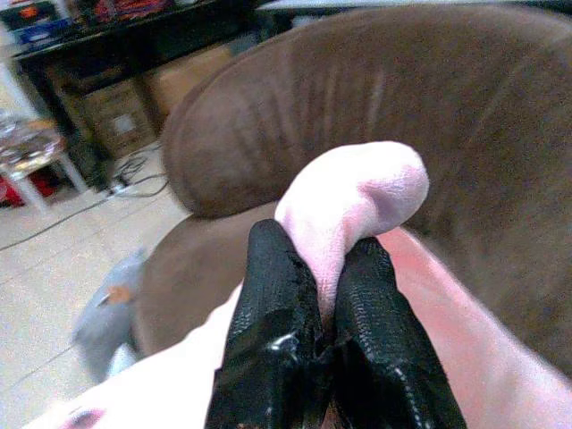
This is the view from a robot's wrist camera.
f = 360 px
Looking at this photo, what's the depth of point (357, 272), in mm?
72
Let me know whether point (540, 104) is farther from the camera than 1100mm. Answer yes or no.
no
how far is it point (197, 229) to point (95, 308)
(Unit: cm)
26.0
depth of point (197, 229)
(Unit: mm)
832
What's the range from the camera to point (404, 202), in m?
0.082
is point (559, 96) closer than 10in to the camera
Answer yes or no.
no
